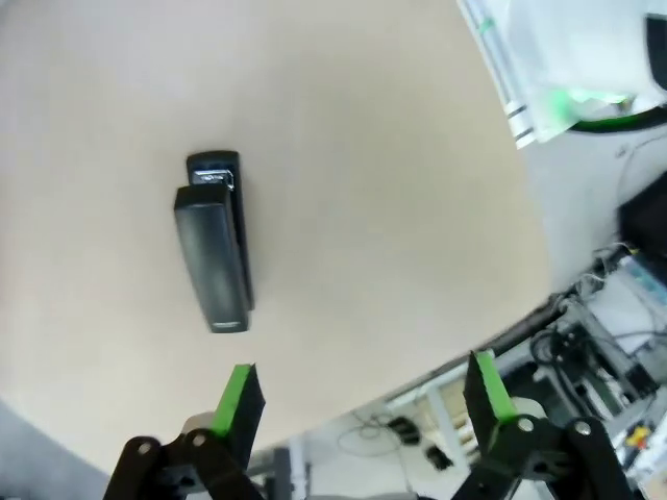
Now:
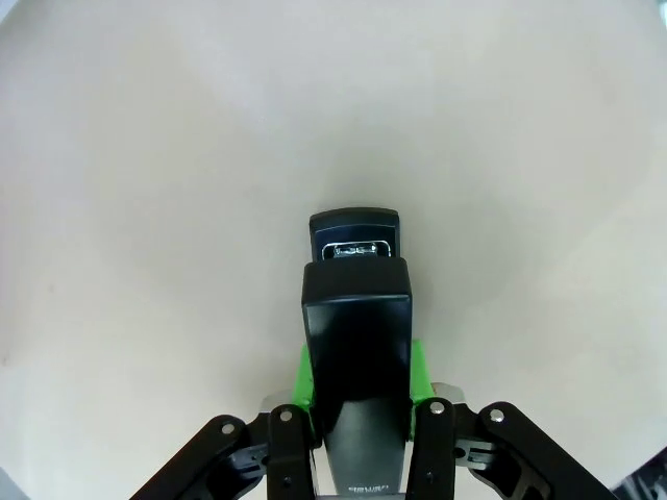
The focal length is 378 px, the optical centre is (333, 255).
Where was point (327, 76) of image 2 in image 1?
[177, 81]
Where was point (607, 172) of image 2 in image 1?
[383, 119]
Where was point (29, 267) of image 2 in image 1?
[7, 221]
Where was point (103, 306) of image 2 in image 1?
[61, 238]
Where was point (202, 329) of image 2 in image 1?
[123, 242]
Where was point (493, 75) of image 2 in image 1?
[285, 65]
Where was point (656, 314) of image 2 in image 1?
[453, 219]
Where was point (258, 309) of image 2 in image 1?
[154, 225]
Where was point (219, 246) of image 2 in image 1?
[126, 190]
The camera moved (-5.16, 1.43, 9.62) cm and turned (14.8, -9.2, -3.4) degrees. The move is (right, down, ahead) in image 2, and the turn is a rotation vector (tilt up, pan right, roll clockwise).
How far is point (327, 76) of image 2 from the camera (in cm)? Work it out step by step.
In image 1: (177, 81)
Lens distortion: too large to triangulate
Depth ≈ 13.1 cm
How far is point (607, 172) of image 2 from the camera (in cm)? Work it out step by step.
In image 1: (383, 119)
Lens distortion: too large to triangulate
Depth ≈ 13.7 cm
